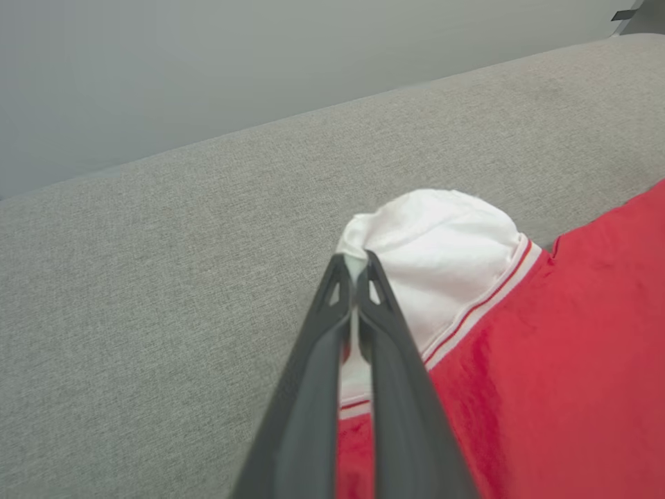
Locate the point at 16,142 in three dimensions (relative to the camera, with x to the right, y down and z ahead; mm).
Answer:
(-391, -132, 409)

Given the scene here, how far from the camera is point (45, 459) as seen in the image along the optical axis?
165 millimetres

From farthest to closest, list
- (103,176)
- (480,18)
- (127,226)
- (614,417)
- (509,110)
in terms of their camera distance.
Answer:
1. (480,18)
2. (509,110)
3. (103,176)
4. (127,226)
5. (614,417)

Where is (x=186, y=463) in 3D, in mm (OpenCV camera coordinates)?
(-70, 103, 166)

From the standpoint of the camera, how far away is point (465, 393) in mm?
179

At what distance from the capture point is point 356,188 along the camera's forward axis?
0.818 feet

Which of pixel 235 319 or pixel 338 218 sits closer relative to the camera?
pixel 235 319

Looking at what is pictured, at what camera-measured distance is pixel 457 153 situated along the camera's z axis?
27.0 cm

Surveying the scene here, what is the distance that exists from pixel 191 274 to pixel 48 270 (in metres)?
0.092

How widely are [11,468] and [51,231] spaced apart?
0.142m

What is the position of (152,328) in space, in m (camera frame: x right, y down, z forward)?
(-0.102, 0.045, 0.195)

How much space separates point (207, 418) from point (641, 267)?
0.285m

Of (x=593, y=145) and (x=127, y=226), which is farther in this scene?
(x=593, y=145)

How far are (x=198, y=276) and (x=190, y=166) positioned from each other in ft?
0.329

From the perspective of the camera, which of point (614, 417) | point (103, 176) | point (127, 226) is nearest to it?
point (614, 417)

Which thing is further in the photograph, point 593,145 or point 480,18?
point 480,18

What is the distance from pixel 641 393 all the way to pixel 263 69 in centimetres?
48.8

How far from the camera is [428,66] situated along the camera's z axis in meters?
0.527

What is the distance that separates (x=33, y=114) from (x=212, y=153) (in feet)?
0.956

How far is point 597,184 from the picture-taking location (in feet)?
0.847

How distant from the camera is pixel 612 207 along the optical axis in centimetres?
24.8

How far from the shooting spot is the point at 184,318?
0.650 ft

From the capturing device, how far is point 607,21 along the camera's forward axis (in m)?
0.580
